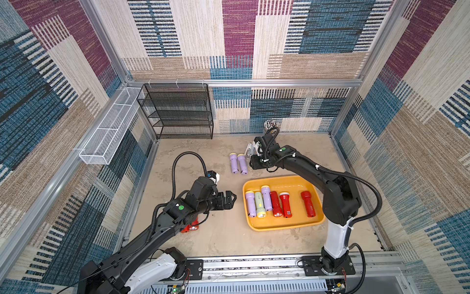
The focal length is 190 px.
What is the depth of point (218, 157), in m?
1.11
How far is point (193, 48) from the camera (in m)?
0.84
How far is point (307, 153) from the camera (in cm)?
112.7
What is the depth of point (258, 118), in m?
1.18
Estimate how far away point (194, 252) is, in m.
0.80
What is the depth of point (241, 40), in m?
0.81
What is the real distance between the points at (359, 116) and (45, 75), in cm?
130.2
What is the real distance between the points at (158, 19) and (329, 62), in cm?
78.3
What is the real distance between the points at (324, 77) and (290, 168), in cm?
61.3
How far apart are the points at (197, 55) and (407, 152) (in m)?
0.96
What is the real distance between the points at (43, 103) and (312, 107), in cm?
117.5
